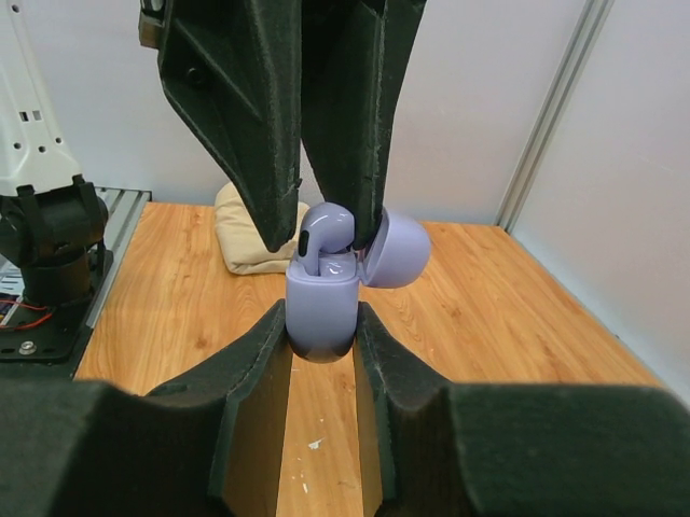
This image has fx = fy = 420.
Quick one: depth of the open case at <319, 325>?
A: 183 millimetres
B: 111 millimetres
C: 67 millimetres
B: 111 millimetres
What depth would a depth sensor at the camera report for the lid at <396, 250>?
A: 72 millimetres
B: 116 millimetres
B: 116 millimetres
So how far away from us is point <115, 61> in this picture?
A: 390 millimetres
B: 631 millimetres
B: 631 millimetres
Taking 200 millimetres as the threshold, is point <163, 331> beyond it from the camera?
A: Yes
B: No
A: Yes
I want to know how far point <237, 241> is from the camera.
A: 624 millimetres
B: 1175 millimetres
A: 624 millimetres
